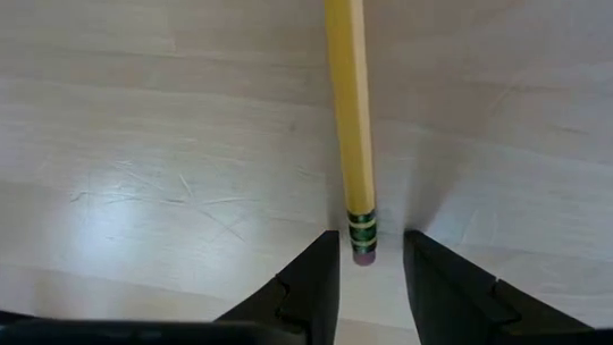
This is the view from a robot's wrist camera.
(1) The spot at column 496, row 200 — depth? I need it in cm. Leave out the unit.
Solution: 8.7
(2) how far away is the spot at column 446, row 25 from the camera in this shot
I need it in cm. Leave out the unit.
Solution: 6.8
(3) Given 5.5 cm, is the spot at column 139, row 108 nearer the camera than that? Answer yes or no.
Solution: No.
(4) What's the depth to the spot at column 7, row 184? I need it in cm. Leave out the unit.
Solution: 12.6
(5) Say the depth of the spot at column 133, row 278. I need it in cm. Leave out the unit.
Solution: 14.5
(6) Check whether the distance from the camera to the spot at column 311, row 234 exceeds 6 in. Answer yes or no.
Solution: No.
